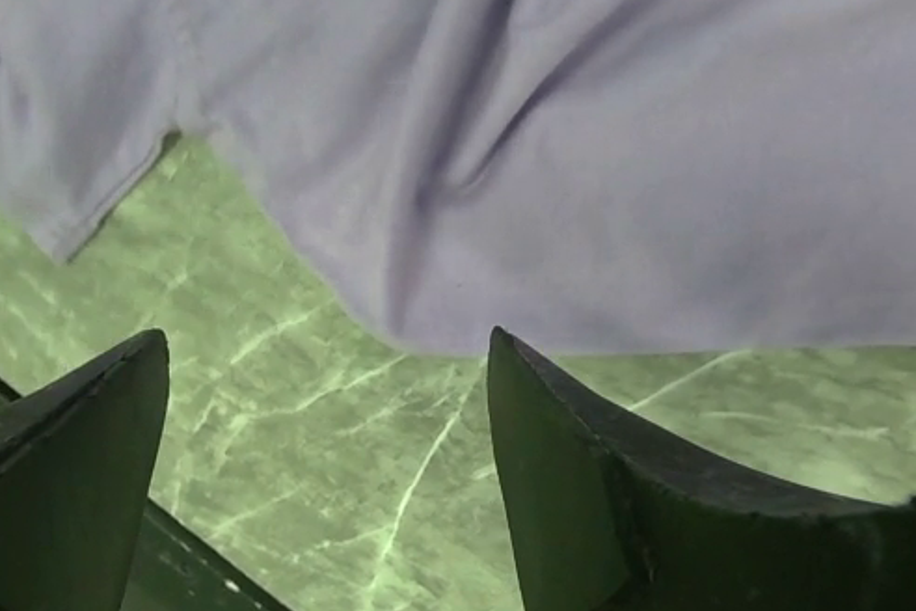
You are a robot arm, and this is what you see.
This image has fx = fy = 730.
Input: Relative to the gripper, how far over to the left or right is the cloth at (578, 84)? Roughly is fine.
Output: right by 0.07 meters
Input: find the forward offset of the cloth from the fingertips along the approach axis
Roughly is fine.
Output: 0.09 meters
